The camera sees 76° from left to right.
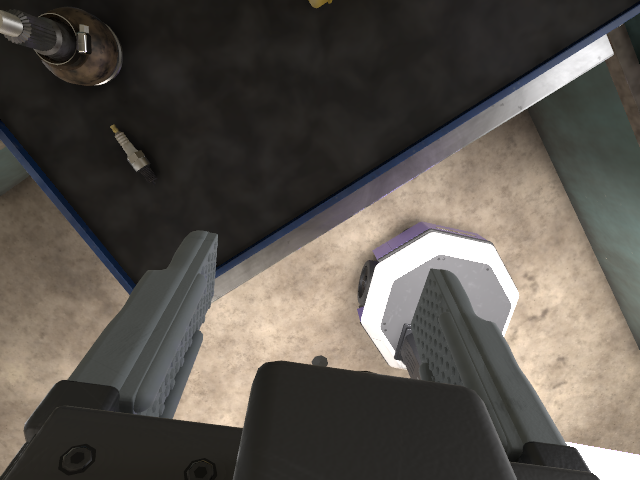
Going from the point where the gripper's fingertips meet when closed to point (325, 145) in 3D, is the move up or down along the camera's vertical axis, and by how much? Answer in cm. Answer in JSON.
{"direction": "up", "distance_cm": 12.2}

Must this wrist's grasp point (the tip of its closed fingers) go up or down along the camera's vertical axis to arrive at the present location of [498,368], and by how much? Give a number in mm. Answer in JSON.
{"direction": "down", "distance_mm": 18}

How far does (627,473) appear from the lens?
55.6 cm

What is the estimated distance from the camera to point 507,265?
60.35 inches

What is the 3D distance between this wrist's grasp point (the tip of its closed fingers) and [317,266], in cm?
136.0

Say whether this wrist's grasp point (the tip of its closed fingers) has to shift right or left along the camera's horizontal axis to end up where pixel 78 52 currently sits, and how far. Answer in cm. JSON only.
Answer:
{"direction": "left", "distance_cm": 21.8}

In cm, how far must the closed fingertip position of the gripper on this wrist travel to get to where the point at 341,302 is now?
141.9

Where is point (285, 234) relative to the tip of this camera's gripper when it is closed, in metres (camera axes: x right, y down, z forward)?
(-0.040, -0.022, 0.322)

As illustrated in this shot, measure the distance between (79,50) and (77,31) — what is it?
18mm

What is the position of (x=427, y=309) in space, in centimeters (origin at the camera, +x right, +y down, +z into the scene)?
(3.9, 2.5, 15.0)

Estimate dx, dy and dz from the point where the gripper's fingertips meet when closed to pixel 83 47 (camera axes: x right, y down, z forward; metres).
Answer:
(-0.210, -0.187, 0.207)

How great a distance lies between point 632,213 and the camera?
117.3cm

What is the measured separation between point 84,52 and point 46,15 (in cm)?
4.4

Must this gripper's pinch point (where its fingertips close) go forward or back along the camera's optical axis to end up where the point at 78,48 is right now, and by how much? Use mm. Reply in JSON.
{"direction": "forward", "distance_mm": 207}

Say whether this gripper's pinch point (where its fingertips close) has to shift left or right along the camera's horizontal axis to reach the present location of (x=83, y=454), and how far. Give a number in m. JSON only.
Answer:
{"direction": "left", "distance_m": 0.035}

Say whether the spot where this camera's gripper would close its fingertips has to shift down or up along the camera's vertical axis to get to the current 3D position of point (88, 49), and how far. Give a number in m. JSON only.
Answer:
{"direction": "up", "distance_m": 0.188}

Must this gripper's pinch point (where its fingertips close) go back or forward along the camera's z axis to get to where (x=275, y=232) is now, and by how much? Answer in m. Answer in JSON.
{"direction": "forward", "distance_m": 0.324}

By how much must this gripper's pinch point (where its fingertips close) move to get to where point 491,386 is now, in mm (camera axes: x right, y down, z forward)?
(43, 21, -54)

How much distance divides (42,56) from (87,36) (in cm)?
4.7

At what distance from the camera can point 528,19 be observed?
1.419ft
